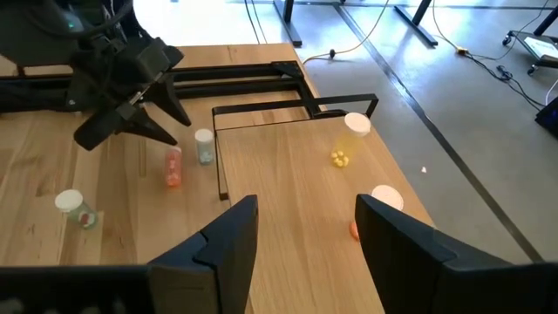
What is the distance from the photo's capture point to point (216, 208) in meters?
0.420

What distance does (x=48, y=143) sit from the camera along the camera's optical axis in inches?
17.46

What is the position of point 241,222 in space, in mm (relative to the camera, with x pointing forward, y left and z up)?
(80, 12, -19)

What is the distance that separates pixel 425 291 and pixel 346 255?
0.200m

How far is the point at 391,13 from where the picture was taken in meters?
2.991

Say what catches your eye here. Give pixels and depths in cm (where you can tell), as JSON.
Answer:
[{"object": "upright yellow bottle", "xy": [350, 139], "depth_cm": 28.2}, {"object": "pink bottle", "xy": [390, 196]}]

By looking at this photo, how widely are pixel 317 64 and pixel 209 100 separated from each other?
1803mm

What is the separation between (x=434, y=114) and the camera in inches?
81.03

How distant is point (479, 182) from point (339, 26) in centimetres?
180.4

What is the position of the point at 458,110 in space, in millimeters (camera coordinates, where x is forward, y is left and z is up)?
(2130, -1316, 354)

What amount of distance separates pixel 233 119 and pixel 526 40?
3.467m

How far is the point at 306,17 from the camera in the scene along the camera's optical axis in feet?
8.701

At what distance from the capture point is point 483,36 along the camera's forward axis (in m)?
2.988

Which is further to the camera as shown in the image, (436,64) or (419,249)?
(436,64)

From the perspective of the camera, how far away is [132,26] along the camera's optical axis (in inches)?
21.72

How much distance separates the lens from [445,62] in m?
2.539

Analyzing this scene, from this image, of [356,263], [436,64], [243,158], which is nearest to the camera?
[356,263]

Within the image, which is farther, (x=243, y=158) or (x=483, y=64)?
(x=483, y=64)
